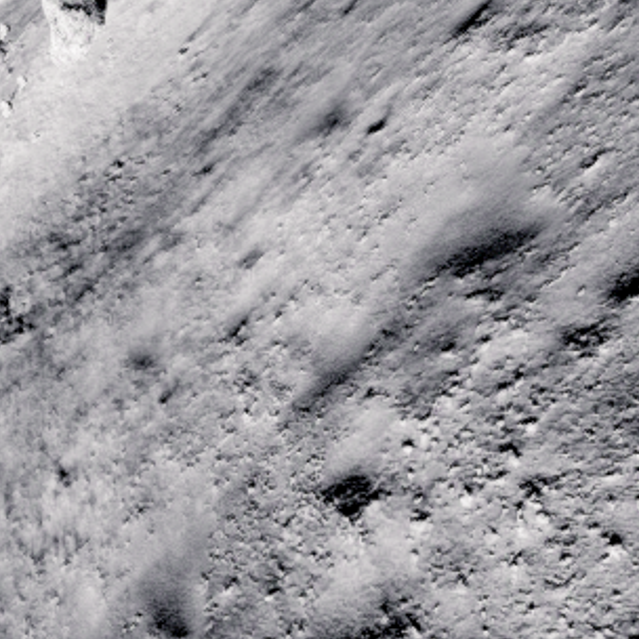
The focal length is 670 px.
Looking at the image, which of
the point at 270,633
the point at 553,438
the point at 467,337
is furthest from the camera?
the point at 270,633

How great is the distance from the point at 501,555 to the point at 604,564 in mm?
572

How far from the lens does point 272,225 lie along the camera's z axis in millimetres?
8526

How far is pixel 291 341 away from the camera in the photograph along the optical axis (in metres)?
6.95

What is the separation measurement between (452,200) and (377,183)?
4.12 ft

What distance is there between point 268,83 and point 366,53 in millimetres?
3427

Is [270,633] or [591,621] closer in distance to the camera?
[591,621]

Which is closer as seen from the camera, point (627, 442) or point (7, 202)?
point (627, 442)

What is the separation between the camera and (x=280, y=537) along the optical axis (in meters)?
5.64

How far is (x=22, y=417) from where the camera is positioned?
12.5m

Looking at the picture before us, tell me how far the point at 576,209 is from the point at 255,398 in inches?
144

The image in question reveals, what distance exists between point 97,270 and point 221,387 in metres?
7.38

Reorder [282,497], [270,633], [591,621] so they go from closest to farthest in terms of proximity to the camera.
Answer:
[591,621]
[270,633]
[282,497]

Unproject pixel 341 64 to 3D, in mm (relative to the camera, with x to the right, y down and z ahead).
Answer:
(292, -3658, 9365)

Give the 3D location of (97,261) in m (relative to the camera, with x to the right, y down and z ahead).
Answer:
(-4.90, -1.28, 14.16)

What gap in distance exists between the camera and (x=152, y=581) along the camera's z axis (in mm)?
6813

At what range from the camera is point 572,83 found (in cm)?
531

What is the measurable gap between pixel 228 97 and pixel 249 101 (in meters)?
1.43

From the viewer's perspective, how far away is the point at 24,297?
16.8 m

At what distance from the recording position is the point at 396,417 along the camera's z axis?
5088mm

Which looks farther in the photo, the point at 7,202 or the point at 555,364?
the point at 7,202

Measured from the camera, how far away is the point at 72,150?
835 inches

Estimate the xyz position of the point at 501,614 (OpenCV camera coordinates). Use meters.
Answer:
(0.83, 1.40, 3.77)
